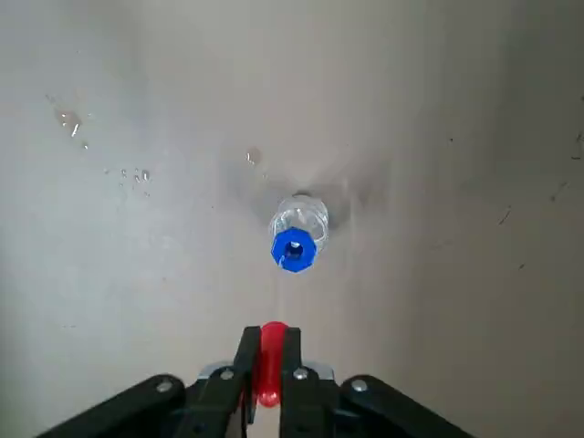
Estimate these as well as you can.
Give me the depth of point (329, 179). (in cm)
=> About 37.2 cm.
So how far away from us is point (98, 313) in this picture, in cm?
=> About 44.8 cm.
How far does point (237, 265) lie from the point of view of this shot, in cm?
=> About 40.9 cm.
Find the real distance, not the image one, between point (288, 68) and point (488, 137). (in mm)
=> About 208 mm.
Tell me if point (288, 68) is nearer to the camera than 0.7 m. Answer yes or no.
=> Yes.
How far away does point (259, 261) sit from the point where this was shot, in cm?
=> About 40.4 cm.
